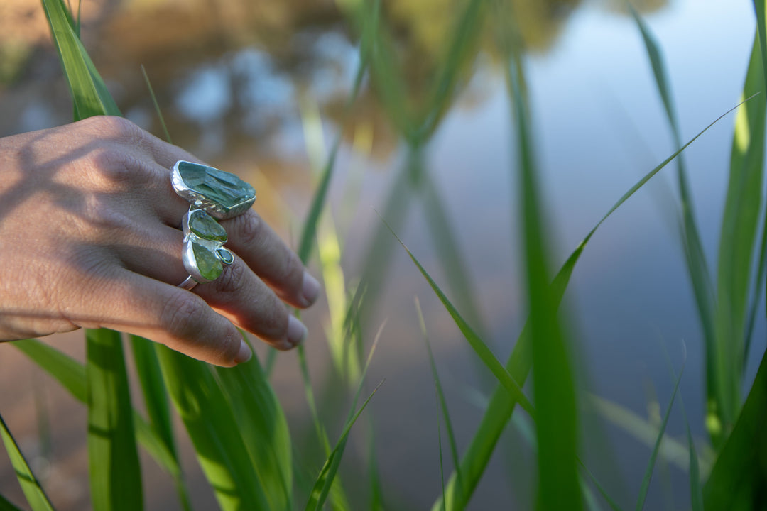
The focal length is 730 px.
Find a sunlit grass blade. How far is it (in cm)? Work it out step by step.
Pixel: (440, 399)
Opposite edges: (417, 298), (459, 482)
Size in pixels = √((459 − 417)² + (482 − 298)²) = 189 px
Real size ≈ 6.3 cm
Depth = focal length × real size / size in pixels = 730 × 6.3 / 189 = 24.3 cm
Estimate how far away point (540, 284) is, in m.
0.136
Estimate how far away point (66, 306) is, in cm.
26.5
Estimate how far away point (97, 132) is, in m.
0.285
